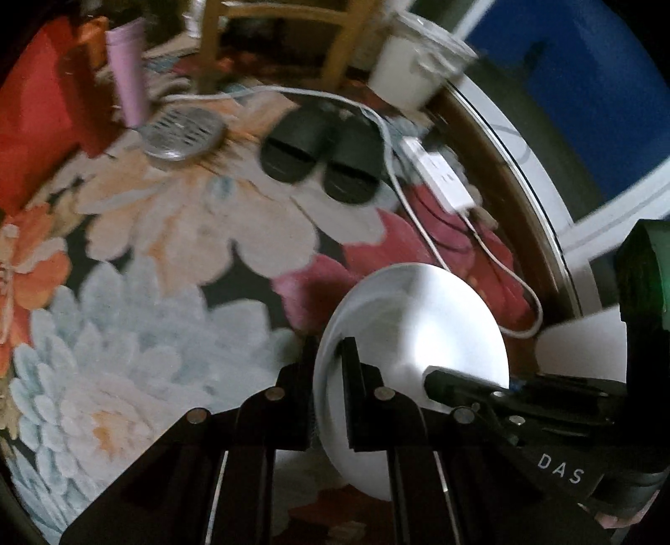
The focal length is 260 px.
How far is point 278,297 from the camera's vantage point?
30.1 cm

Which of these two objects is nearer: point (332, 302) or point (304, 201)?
point (332, 302)

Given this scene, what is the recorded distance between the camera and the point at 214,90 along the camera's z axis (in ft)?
1.22

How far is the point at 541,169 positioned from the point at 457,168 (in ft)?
0.71

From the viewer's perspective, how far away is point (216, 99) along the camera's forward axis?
38.4 centimetres

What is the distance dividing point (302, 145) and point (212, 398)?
1.160ft

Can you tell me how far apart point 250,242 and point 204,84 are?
1.189 feet

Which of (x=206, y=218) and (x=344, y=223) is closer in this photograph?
(x=206, y=218)

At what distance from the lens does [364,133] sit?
374 millimetres

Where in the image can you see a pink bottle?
(127, 75)

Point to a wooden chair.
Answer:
(286, 10)

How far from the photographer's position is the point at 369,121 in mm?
450

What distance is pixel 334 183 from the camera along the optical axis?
356 mm

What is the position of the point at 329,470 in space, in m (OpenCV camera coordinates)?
(-0.004, 0.225, 0.241)

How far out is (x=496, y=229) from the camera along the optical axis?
499mm

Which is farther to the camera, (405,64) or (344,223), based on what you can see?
(405,64)

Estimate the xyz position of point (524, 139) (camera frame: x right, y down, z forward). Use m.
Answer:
(0.452, -0.328, 0.416)

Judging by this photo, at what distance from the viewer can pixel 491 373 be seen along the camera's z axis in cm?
11.4

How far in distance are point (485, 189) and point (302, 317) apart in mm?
539

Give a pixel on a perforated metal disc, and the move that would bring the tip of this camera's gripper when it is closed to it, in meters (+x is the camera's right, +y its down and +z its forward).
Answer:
(181,130), offset (-0.233, -0.263, 0.167)

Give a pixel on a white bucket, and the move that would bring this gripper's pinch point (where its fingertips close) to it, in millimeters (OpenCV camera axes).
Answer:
(414, 71), offset (190, -520, 304)

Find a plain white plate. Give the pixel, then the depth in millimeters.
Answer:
[418,330], 143 millimeters
